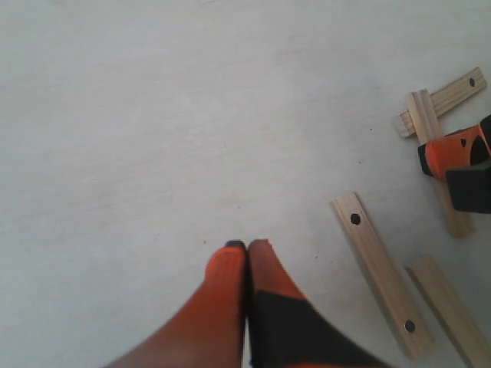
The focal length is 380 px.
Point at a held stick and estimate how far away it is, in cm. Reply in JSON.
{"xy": [423, 115], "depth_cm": 30.6}
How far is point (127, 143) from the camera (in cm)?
25.0
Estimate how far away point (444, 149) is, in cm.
26.0
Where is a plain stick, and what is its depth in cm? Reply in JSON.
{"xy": [453, 310], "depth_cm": 26.0}
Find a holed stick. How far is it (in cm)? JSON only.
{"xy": [381, 273], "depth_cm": 25.7}
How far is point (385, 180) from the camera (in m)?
0.28
